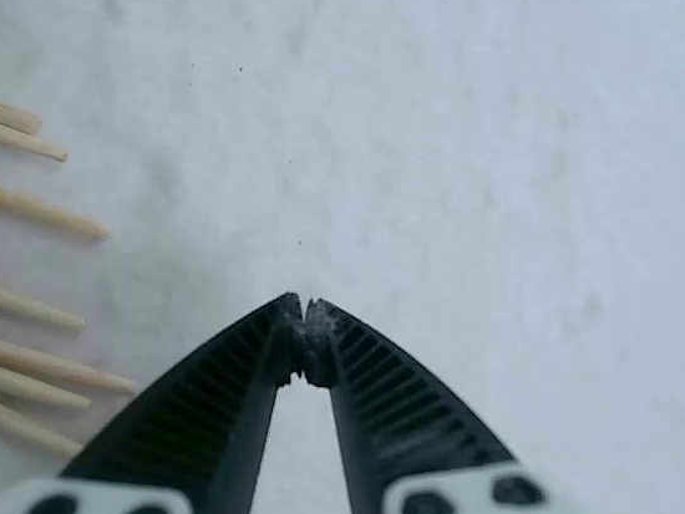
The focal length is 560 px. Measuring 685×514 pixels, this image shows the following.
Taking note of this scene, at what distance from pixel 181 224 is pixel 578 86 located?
6.06 inches

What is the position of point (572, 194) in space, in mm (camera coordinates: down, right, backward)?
(-22, 80, -200)

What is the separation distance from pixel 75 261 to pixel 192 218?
0.032 metres

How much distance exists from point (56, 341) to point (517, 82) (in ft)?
0.554

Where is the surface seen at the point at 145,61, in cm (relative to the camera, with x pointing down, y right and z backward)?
(-5.7, -5.8, -16.4)

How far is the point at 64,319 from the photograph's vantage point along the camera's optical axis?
0.141 meters

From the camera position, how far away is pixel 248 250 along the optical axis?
0.522 ft

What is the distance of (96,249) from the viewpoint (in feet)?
0.486

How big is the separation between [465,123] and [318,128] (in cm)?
5.2

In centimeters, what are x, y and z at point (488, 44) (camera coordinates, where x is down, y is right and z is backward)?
(-7.6, 5.2, -20.3)

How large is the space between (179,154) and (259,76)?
36 mm

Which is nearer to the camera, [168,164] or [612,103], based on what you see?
[168,164]

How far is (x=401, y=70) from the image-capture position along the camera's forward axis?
0.188 meters

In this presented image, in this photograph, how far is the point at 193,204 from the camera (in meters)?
0.158

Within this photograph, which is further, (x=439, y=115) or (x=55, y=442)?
(x=439, y=115)

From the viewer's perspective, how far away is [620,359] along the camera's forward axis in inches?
7.43

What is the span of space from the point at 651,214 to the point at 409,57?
0.351 feet

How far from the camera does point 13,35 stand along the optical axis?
0.508ft

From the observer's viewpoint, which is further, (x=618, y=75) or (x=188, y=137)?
(x=618, y=75)

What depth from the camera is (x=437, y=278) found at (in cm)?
17.4

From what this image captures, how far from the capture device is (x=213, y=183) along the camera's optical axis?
161 millimetres
